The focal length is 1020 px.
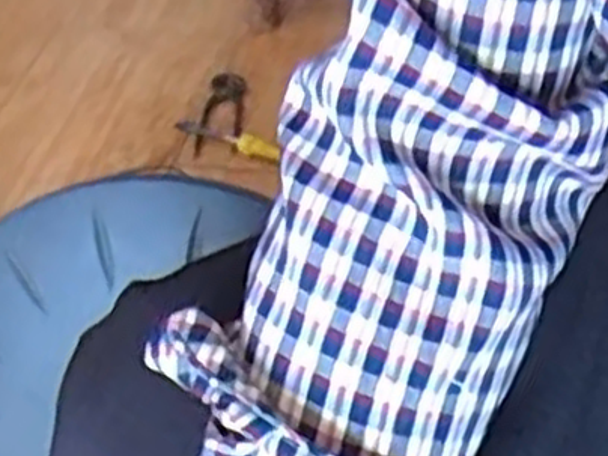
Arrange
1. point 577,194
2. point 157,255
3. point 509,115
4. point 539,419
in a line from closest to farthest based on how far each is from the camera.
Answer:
point 509,115 → point 577,194 → point 539,419 → point 157,255

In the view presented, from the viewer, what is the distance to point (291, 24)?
1.466 metres

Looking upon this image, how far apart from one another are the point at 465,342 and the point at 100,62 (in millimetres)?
1245

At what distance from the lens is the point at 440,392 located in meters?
0.353

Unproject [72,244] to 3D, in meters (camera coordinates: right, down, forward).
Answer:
(-0.166, 0.012, 0.722)

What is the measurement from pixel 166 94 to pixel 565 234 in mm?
1081

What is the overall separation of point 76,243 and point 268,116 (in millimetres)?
658

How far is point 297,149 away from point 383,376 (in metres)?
0.088

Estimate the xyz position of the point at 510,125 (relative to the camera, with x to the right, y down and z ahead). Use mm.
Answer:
(66, -33, 326)

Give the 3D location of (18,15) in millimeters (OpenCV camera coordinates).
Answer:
(-464, -345, 1629)

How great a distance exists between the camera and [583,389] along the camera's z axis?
1.450ft

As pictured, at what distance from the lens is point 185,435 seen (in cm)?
40.5

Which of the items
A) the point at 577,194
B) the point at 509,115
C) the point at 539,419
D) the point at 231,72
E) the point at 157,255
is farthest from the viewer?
the point at 231,72

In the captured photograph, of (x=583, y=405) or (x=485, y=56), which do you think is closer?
(x=485, y=56)

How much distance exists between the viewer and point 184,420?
0.406m

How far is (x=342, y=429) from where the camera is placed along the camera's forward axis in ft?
1.144

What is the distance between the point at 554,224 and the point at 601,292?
70 mm

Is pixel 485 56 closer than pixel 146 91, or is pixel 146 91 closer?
pixel 485 56

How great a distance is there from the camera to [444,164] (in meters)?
0.355

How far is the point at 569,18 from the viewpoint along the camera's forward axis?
335mm

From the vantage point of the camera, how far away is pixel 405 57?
12.71 inches

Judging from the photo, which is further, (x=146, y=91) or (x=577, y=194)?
(x=146, y=91)

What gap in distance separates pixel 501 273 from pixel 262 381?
9.1 cm
